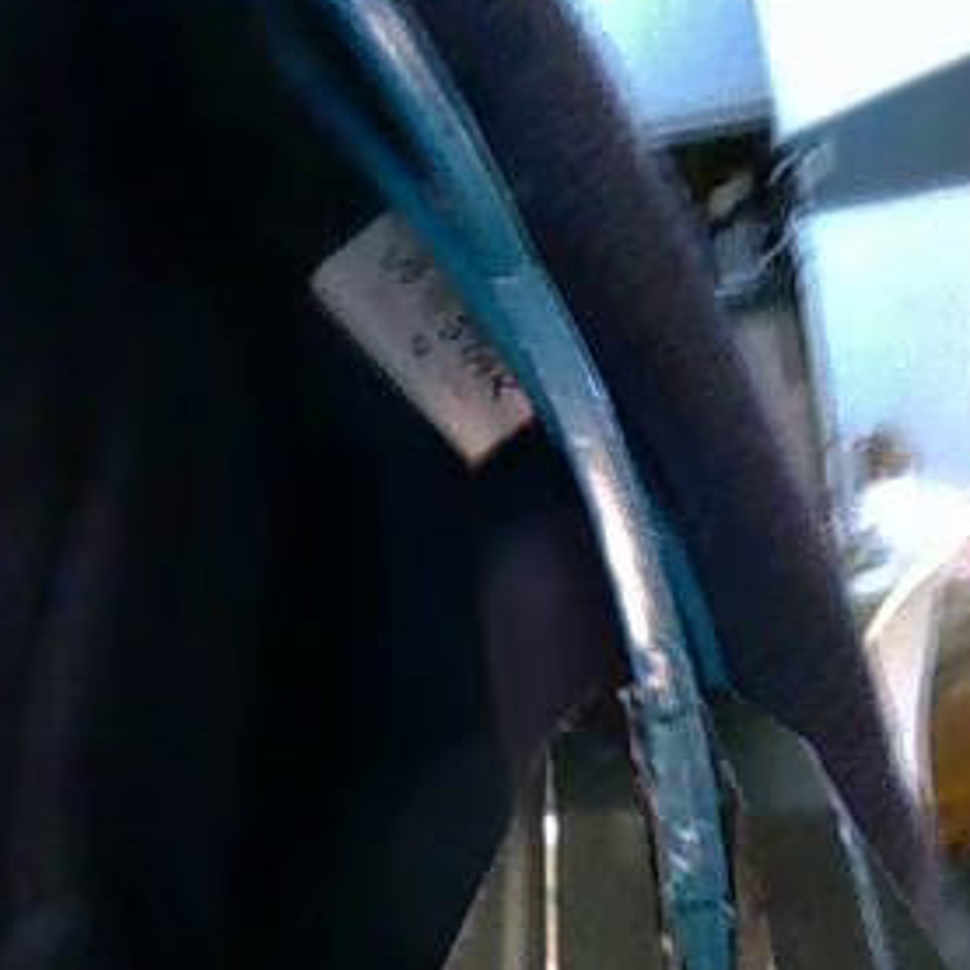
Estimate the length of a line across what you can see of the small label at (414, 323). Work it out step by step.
Real size: about 2.1 cm
Edges: (347, 247), (512, 433)
Size in the image = sqrt((512 - 347)^2 + (433 - 247)^2) = 249 px
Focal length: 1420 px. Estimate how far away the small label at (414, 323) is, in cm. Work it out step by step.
Distance = focal length * real size / size in the image = 1420 * 2.1 / 249 = 12.0 cm
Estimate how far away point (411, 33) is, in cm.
9.8
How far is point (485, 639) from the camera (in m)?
0.132
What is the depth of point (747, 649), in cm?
11.0
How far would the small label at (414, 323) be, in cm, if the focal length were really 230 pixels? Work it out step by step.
Distance = focal length * real size / size in the image = 230 * 2.1 / 249 = 1.9 cm
